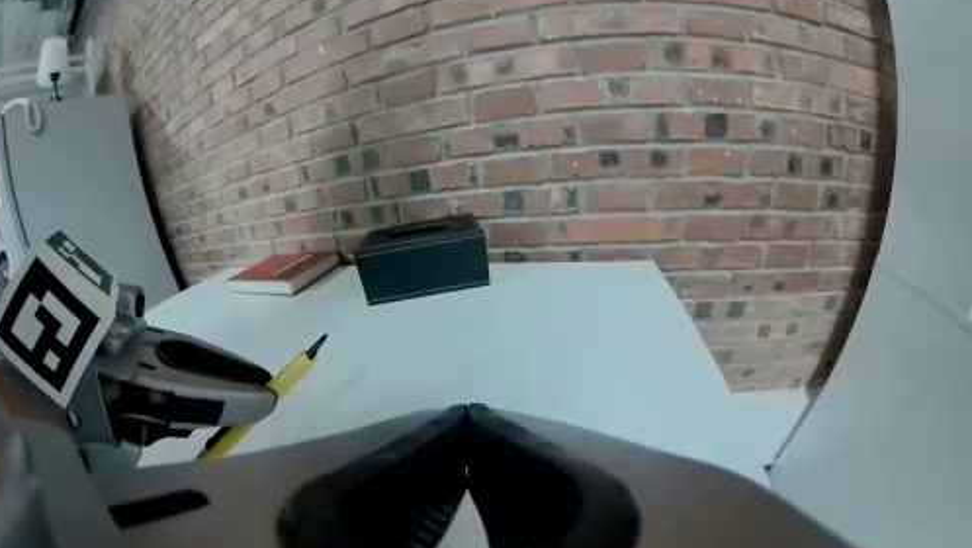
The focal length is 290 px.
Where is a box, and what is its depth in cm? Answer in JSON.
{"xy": [431, 255], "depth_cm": 43.2}
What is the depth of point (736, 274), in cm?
45.3
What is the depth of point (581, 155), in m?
0.459
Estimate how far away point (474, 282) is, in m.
0.459
